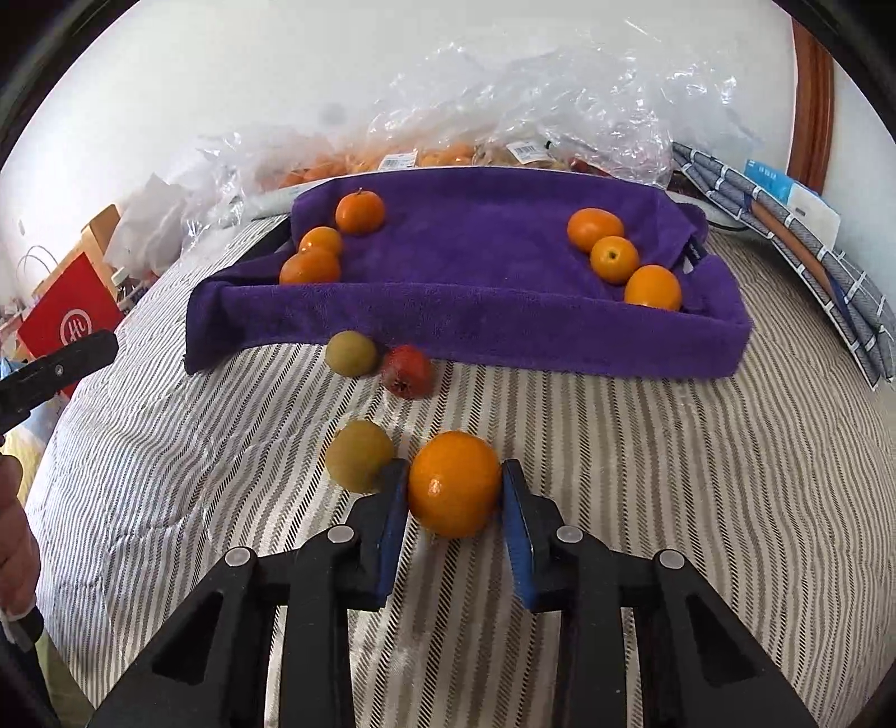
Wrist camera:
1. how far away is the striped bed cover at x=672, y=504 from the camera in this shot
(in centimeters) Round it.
around 11 centimeters
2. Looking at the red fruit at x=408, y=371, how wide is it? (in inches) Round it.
around 1 inch
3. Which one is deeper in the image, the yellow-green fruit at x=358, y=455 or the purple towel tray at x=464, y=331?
the purple towel tray
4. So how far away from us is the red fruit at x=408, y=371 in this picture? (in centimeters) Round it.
around 15 centimeters
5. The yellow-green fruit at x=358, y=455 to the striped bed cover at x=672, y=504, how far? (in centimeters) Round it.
around 12 centimeters
